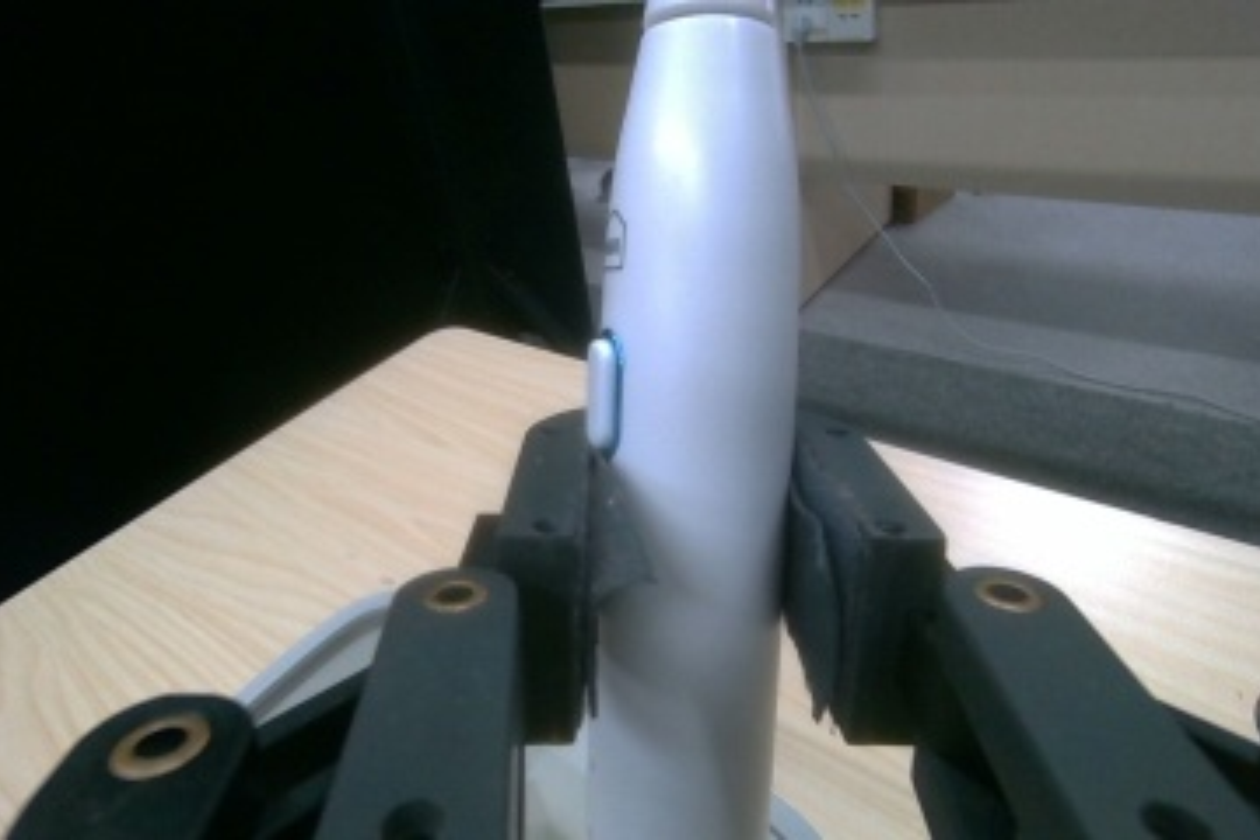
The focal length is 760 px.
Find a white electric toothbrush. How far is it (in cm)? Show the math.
Pixel: (694, 344)
Edge pixels: (589, 414), (791, 425)
Size in the image = √((791 − 589)² + (425 − 414)²) = 202 px
Actual size ≈ 2.4 cm
Depth = focal length × actual size ÷ size in the image = 760 × 2.4 ÷ 202 = 9.0 cm
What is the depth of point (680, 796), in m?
0.092
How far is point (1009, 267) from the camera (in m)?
1.720
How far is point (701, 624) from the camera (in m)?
0.089
